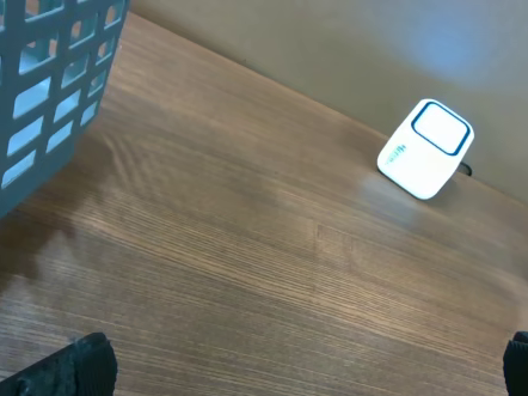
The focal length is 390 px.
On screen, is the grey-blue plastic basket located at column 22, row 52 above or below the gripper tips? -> above
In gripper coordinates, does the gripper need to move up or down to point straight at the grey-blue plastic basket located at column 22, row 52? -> up
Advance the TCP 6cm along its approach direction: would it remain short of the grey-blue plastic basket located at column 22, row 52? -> yes
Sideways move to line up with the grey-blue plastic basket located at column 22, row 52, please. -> left: 11.3cm
